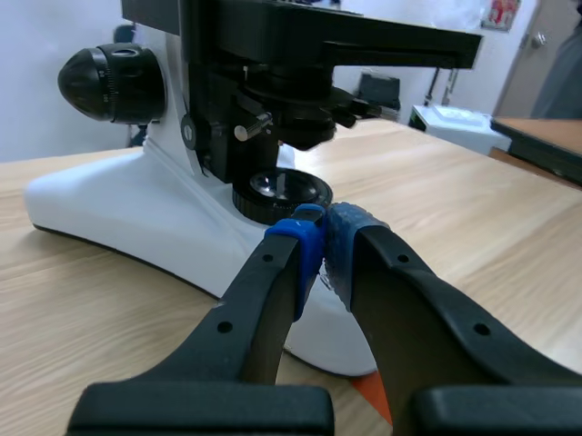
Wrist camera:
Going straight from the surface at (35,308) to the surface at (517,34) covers 2.92 m.
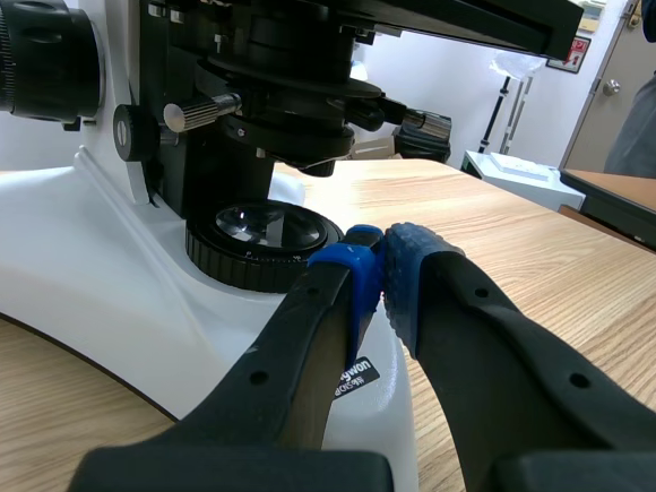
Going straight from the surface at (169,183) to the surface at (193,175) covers 0.02 m.
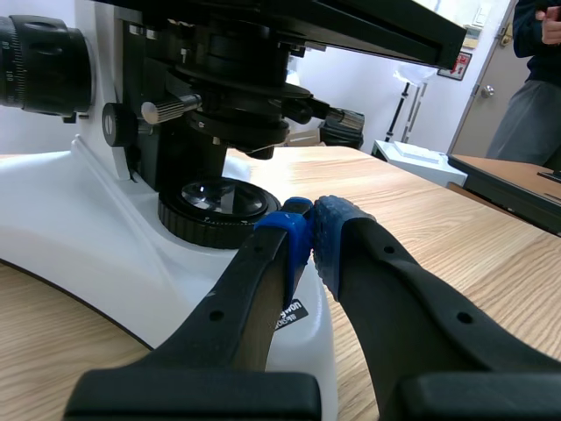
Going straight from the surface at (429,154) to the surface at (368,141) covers 0.76 m.
